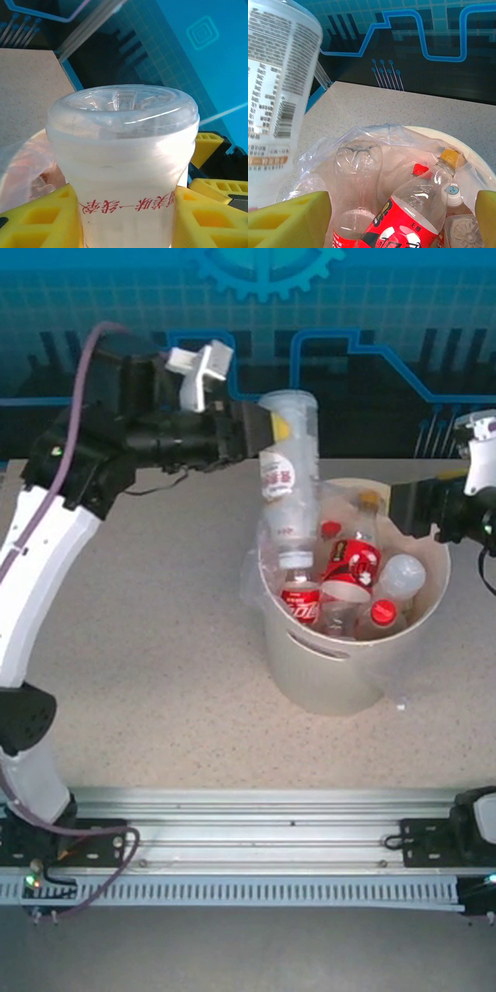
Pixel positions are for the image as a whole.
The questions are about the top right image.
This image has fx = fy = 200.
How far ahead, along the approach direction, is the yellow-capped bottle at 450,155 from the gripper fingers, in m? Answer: 0.139 meters
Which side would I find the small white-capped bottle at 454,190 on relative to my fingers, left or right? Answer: right
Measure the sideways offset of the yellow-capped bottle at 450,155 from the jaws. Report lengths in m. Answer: 0.061 meters to the right
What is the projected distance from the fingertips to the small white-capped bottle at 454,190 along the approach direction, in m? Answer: 0.123 meters
